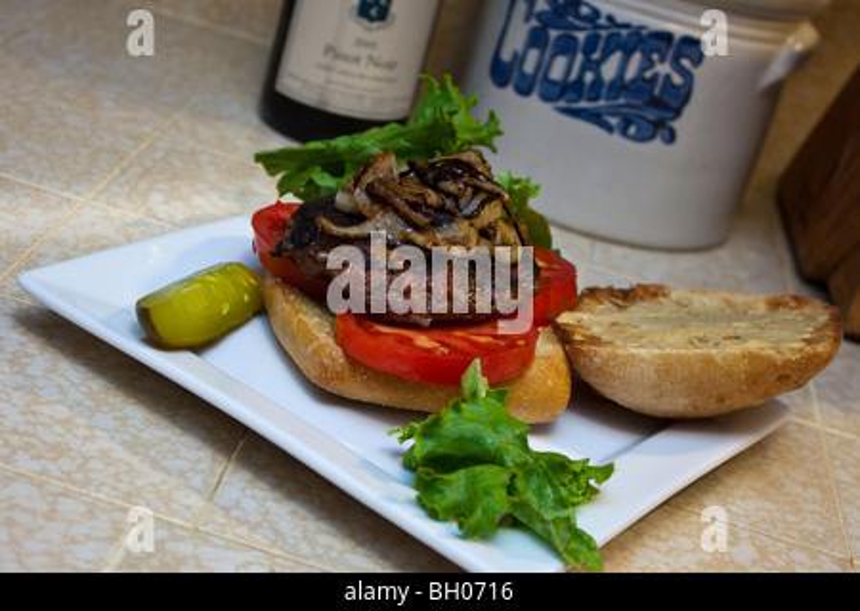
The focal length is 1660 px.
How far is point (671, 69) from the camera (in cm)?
81.7
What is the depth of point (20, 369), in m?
0.577
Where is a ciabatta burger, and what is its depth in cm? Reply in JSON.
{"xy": [409, 296], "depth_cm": 58.5}
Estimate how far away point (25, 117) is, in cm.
79.8
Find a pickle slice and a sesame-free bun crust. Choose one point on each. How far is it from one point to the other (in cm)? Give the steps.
Pickle slice: at (201, 306), depth ≈ 59.5 cm
Sesame-free bun crust: at (394, 390), depth ≈ 59.4 cm
Offset in the image plane ≈ 7.5 cm
Depth offset = 59.5 - 59.4 = 0.1 cm
Total distance = sqrt(offset in the image plane^2 + depth offset^2) = sqrt(7.5^2 + 0.1^2) = 7.5 cm
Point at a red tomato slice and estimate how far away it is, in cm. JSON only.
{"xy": [436, 350], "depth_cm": 58.3}
